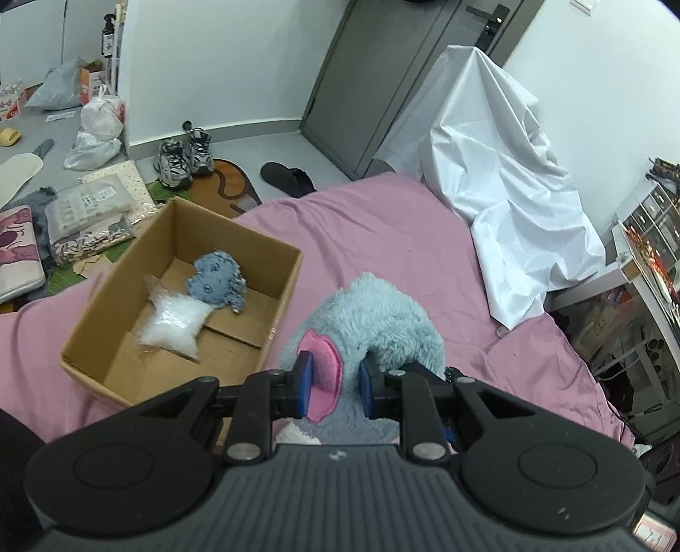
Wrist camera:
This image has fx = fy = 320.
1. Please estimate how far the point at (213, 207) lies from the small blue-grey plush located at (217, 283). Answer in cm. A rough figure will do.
81 cm
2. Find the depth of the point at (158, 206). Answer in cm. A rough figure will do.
93 cm
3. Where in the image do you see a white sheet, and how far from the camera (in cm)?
(502, 178), 68 cm
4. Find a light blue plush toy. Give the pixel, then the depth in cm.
(374, 319), 15 cm
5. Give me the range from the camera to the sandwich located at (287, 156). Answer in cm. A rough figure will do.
I don't see the sandwich anywhere in the frame.
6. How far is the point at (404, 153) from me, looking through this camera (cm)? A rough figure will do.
78 cm
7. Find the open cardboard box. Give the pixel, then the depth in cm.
(272, 246), 31 cm
